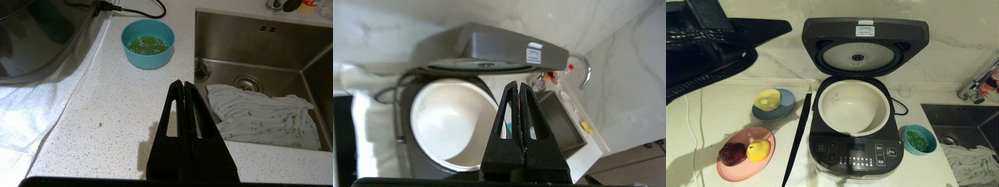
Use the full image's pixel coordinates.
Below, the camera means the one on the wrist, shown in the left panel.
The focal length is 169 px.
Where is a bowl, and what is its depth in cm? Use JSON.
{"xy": [147, 42], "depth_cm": 37.7}
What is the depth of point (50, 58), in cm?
25.0
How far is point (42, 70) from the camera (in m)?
0.25
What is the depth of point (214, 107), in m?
0.53
